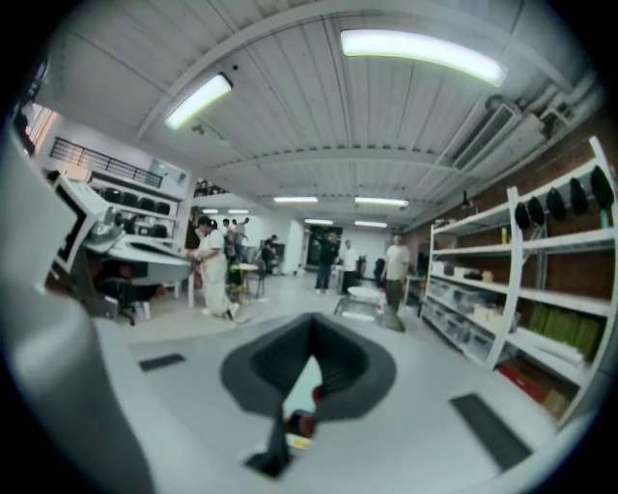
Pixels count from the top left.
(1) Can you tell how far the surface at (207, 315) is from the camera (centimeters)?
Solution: 177.7 centimeters
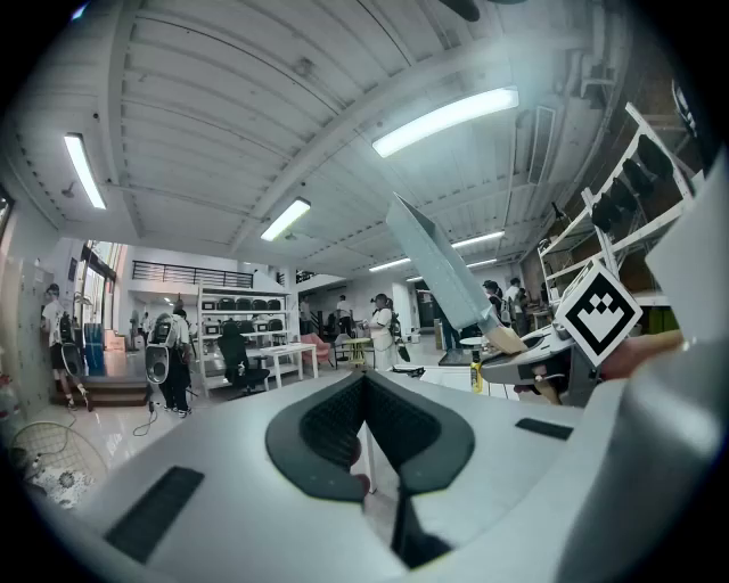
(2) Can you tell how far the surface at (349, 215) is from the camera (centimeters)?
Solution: 282.3 centimeters
